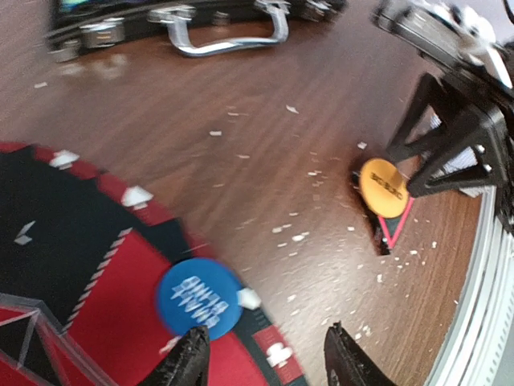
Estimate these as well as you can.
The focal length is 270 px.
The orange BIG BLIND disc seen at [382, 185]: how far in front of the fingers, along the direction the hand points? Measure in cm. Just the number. 12.2
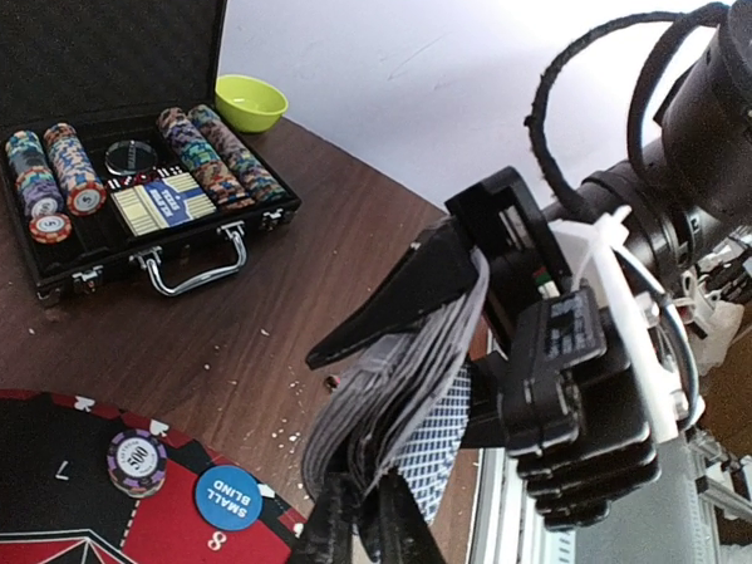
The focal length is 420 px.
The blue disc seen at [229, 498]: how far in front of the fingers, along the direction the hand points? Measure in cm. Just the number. 10.5
